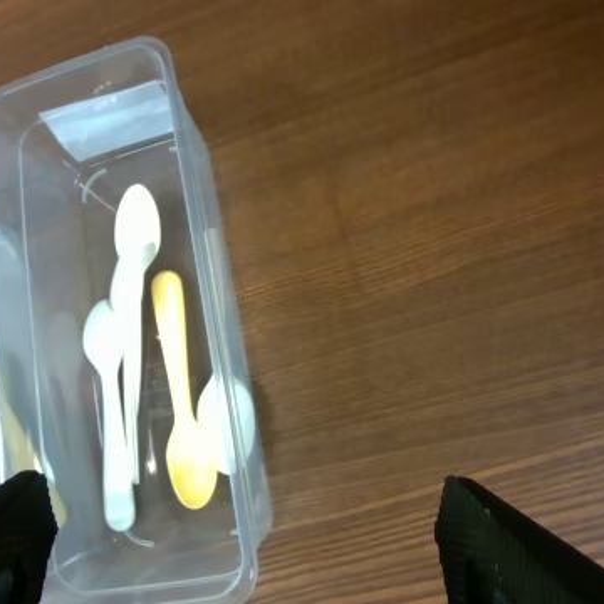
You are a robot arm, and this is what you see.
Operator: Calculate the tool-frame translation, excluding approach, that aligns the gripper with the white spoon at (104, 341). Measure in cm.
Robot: 10.1 cm to the left, 11.8 cm down
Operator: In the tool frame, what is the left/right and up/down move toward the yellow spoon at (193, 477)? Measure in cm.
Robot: 3.3 cm to the left, 17.6 cm down
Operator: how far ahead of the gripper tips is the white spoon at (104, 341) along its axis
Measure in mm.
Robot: approximately 271 mm
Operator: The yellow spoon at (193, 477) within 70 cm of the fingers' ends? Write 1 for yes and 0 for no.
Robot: 1
